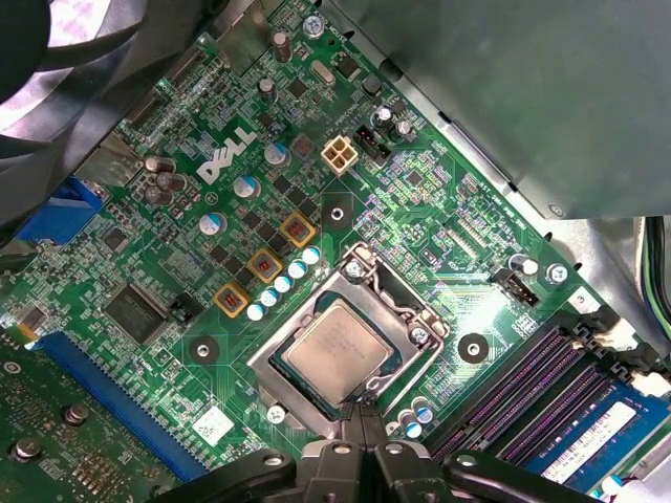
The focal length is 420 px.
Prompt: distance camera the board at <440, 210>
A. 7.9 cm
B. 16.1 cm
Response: B.

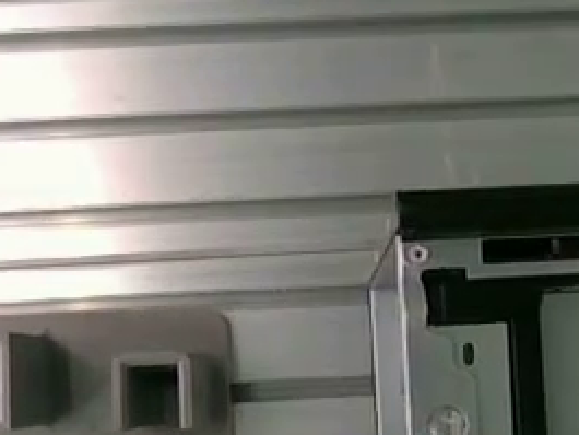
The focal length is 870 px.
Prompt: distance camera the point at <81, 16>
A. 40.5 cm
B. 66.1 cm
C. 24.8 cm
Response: A.

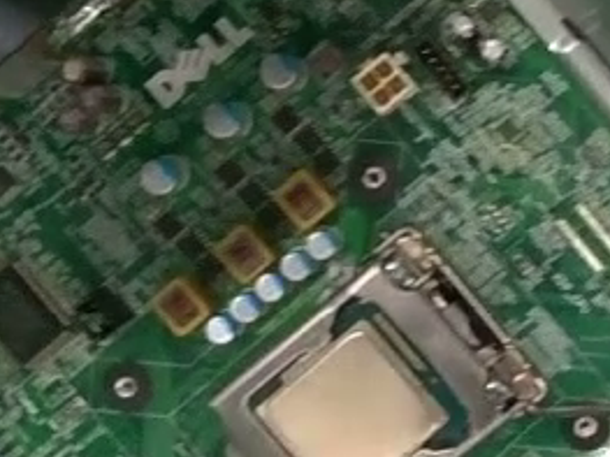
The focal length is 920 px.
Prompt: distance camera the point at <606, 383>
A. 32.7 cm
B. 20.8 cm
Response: B.

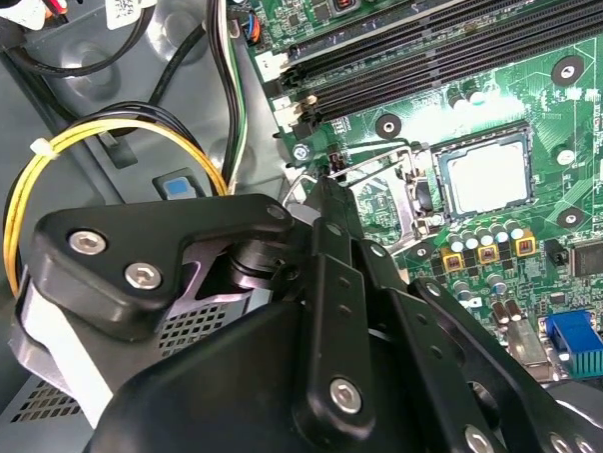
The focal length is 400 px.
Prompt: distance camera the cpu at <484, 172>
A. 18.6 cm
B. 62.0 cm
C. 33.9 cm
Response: A.

